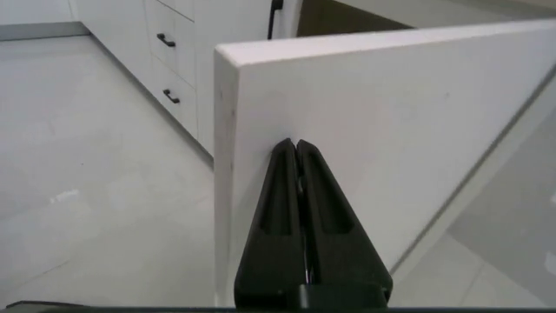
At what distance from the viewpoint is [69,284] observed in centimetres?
71.2

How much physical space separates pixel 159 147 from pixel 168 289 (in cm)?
58.8

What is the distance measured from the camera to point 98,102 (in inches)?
51.89

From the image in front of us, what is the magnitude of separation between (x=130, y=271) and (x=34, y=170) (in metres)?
0.546

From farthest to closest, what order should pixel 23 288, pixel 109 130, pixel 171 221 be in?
pixel 109 130 > pixel 171 221 > pixel 23 288

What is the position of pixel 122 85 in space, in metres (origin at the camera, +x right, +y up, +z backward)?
(-0.799, 0.367, -1.460)

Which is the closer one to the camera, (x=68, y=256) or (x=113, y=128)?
(x=68, y=256)

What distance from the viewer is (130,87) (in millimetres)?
1457

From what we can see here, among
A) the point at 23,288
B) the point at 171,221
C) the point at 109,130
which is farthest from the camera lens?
the point at 109,130

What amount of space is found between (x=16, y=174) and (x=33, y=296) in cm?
47.6

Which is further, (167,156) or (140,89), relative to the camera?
(140,89)

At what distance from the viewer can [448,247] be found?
953mm

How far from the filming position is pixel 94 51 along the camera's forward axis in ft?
5.567

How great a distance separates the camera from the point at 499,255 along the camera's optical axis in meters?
0.920

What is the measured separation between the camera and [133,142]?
3.766 ft

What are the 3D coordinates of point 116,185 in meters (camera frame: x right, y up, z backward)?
(-0.552, -0.101, -0.972)

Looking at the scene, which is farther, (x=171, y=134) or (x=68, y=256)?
(x=171, y=134)

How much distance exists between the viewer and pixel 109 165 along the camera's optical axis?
3.391ft

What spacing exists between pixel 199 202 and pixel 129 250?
0.823 ft

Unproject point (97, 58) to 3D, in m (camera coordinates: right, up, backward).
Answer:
(-1.045, 0.570, -1.638)

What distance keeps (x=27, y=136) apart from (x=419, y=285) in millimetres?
1479

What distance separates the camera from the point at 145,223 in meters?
0.882

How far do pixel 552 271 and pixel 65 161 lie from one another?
1.622 meters
